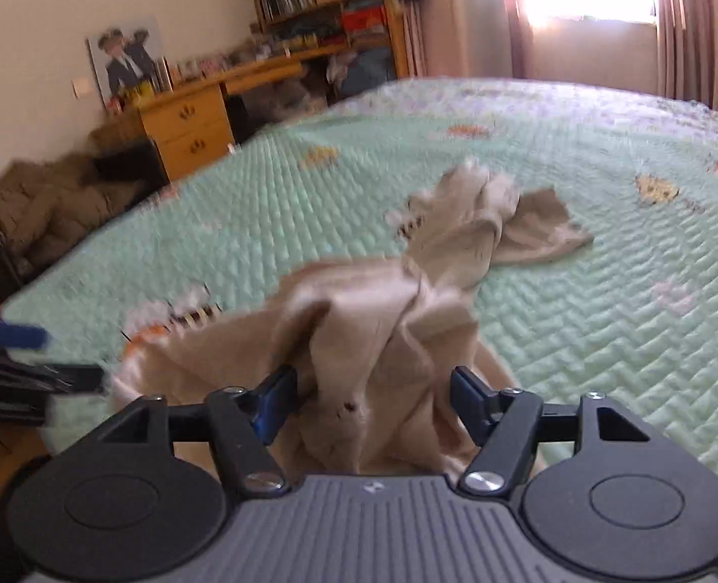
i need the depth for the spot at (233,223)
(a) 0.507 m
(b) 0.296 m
a
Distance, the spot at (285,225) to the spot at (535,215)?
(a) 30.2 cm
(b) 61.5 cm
a
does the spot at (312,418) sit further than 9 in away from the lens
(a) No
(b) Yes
a
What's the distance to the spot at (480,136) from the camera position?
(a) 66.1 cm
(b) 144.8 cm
a
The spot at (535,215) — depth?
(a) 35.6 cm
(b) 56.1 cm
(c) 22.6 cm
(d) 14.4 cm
a
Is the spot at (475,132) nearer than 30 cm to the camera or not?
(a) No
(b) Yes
a
